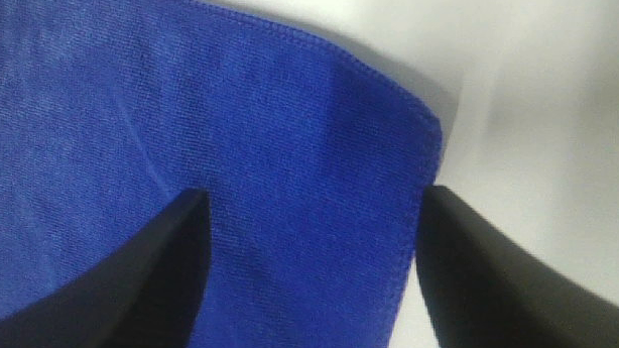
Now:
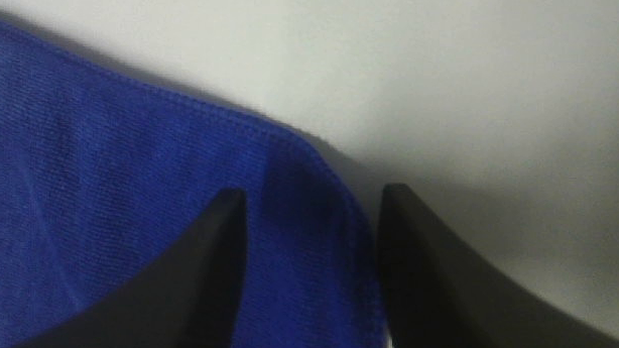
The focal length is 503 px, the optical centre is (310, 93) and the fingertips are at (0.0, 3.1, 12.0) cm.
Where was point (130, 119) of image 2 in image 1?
[200, 36]
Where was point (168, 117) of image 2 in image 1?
[232, 32]
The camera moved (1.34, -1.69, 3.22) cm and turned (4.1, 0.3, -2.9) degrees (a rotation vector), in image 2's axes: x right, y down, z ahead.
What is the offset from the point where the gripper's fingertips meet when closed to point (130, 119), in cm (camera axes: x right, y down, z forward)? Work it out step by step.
Match in image 1: (200, 36)
Lens distortion: small
With the camera's turn undone = (200, 36) rotated by (-4.1, -0.3, 2.9) degrees = (200, 67)
Shift in x = 200 - 130 = 70 px
Pixels from centre = 200 - 310 = -110 px
Depth = (focal length × move right - pixels from centre × move ahead) / shift = (503 × 1.34 - (-110) × 3.22) / 70 = (674.02 - (-354.2)) / 70 = 1028.22 / 70 = 14.7 cm
Right of the camera = (x - centre x) × depth / focal length = (130 - 310) × 14.7 / 503 = -5.3 cm
Down from the camera = (y - centre y) × depth / focal length = (119 - 93) × 14.7 / 503 = 0.8 cm
From the fingertips = (right, down, depth) - fingertips = (-5.3, 0.8, 14.7) - (0.0, 3.1, 12.0) = (-5.3, -2.3, 2.7) cm
Between the fingers? no
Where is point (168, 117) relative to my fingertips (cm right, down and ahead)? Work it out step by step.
Match in image 1: (232, 32)
Lens distortion: small
With the camera's turn undone = (232, 32) rotated by (-4.1, -0.3, 2.9) degrees = (232, 64)
Shift in x = 232 - 168 = 64 px
Pixels from centre = 232 - 310 = -78 px
Depth = (focal length × move right - pixels from centre × move ahead) / shift = (503 × 1.34 - (-78) × 3.22) / 64 = (674.02 - (-251.16)) / 64 = 925.18 / 64 = 14.5 cm
Right of the camera = (x - centre x) × depth / focal length = (168 - 310) × 14.5 / 503 = -4.1 cm
Down from the camera = (y - centre y) × depth / focal length = (117 - 93) × 14.5 / 503 = 0.7 cm
From the fingertips = (right, down, depth) - fingertips = (-4.1, 0.7, 14.5) - (0.0, 3.1, 12.0) = (-4.1, -2.4, 2.5) cm
Between the fingers? no
